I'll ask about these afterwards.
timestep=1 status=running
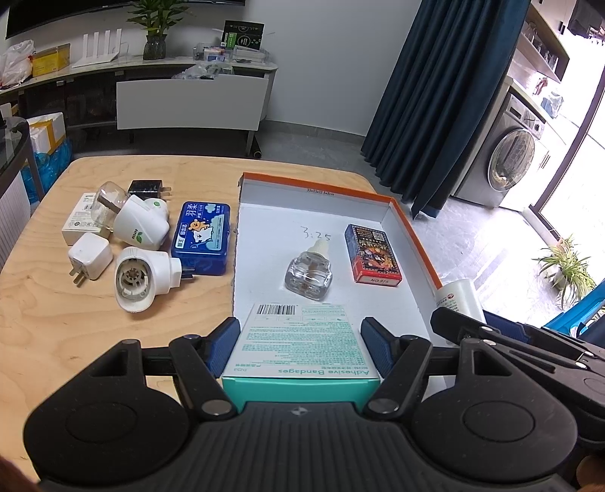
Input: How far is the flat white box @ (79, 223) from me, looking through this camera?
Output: It's 24.8 cm away.
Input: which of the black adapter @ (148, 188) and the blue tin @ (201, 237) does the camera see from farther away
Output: The black adapter, I'd say.
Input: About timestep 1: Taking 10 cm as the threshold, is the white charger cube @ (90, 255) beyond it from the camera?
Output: yes
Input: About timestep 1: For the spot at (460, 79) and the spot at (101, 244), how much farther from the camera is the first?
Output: Approximately 62.8 cm.
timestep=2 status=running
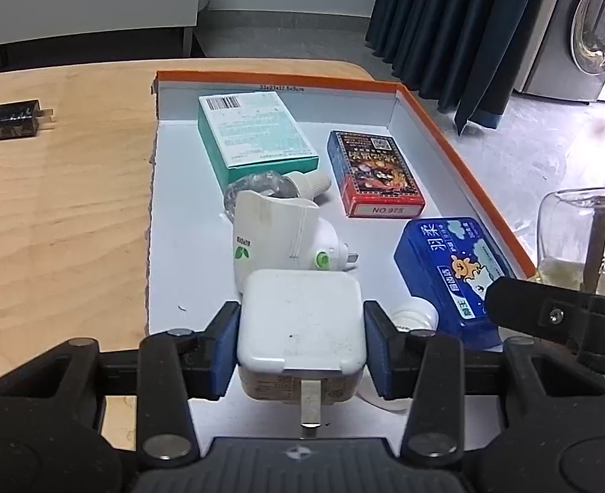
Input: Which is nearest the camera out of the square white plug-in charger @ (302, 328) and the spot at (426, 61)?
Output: Looks like the square white plug-in charger @ (302, 328).
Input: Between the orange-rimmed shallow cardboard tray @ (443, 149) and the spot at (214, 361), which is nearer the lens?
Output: The nearer one is the spot at (214, 361).
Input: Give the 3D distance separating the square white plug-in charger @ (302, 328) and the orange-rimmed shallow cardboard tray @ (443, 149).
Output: My estimate is 25.5 cm.
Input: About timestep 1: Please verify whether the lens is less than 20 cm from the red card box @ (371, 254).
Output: no
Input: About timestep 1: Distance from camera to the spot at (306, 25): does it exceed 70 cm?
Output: yes
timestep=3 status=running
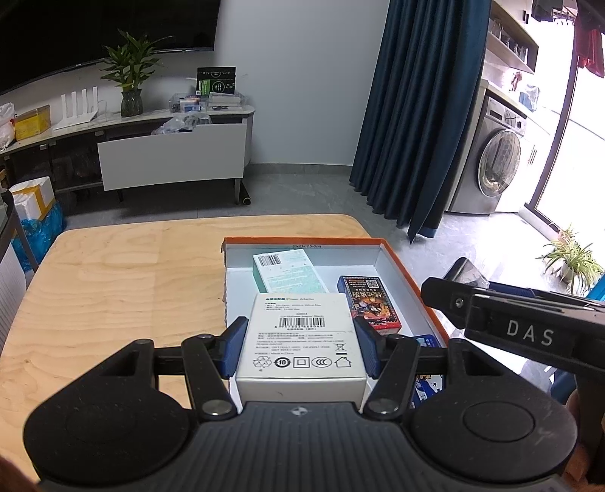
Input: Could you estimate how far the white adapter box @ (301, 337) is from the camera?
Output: The white adapter box @ (301, 337) sits about 11.7 cm away.
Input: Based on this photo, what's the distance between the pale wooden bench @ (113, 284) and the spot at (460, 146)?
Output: About 122.8 cm, straight-line.
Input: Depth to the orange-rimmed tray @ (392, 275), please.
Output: Its depth is about 37.2 cm.
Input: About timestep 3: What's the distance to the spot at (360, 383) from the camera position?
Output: It's 9.5 cm away.
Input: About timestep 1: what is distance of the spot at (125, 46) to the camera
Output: 87.9 cm.
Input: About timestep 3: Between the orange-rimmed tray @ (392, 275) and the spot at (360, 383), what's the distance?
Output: 29.6 cm or so.
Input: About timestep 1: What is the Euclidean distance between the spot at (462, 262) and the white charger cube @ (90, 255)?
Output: About 130.9 cm apart.
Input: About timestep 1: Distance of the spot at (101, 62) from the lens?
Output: The depth is 78.4 cm.
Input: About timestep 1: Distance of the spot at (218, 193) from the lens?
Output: 38.7 cm from the camera.
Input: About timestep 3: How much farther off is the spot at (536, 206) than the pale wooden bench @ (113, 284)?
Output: by 156.0 cm
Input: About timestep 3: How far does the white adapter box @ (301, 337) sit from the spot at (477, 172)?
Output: About 178.8 cm.
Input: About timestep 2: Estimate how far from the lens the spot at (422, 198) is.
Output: The spot at (422, 198) sits about 32.2 cm away.
